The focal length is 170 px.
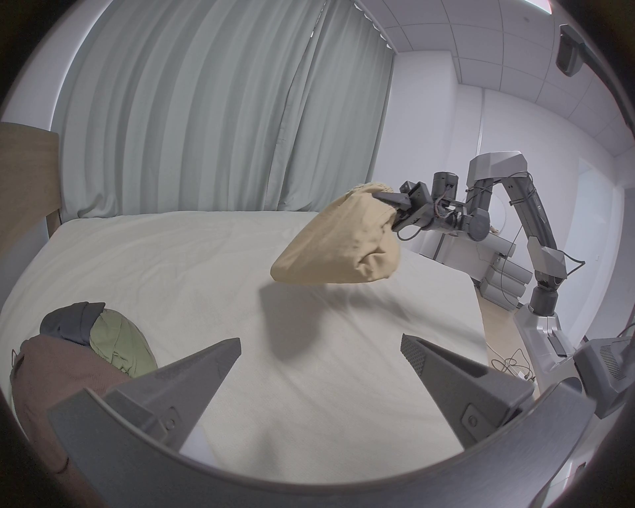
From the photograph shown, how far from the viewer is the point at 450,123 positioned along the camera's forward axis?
5.069 ft

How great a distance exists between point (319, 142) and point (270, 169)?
52.5cm

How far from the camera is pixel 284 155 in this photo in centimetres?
117.8

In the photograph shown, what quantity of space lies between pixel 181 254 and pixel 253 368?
1.394ft

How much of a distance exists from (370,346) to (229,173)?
3.931 feet

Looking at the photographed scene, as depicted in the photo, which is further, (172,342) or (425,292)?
(425,292)

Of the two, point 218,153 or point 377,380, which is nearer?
point 377,380

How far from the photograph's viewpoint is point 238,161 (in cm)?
101.0

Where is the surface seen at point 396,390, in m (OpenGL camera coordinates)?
(0.129, -0.223, -0.220)

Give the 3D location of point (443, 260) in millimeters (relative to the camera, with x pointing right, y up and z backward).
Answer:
(1854, -82, -2185)

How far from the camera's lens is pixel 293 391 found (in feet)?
0.66

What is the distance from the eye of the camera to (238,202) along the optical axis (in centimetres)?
116.5

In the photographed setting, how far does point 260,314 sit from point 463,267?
2792 millimetres

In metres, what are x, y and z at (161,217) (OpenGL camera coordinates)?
(-0.818, 0.197, -0.699)

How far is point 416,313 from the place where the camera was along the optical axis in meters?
0.43

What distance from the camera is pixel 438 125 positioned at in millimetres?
1540

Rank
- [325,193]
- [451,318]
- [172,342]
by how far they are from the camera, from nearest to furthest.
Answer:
[172,342] → [451,318] → [325,193]

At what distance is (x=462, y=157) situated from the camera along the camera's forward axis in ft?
5.66

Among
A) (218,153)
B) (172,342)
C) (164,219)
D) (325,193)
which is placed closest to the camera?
(172,342)

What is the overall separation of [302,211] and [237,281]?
4.102 feet

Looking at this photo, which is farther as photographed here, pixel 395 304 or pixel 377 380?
pixel 395 304

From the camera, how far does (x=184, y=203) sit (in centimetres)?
88.3

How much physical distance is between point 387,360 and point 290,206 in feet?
4.52
